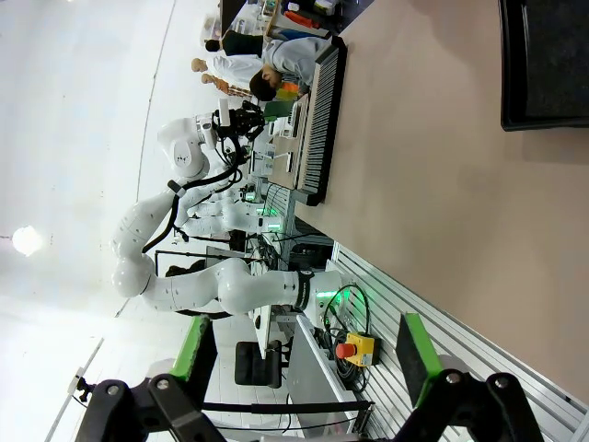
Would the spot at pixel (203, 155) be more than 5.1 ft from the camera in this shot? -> No
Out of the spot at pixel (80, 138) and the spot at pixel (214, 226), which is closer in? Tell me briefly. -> Closer: the spot at pixel (214, 226)
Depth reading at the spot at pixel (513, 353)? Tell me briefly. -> Estimated at 0.8 ft.
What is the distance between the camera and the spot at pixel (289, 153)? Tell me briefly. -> 7.0 ft or so.
